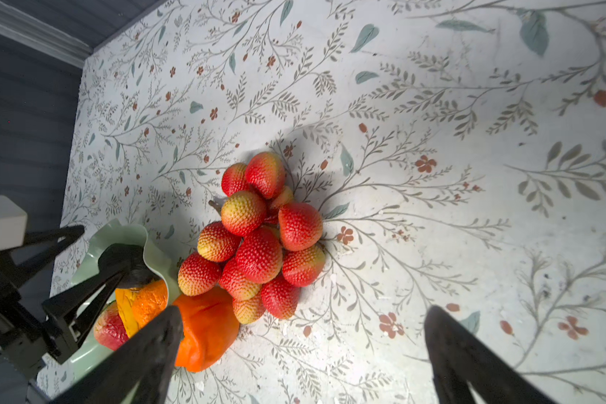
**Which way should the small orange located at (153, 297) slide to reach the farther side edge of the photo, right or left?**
right

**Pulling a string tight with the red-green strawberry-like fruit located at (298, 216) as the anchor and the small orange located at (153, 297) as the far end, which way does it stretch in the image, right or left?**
left

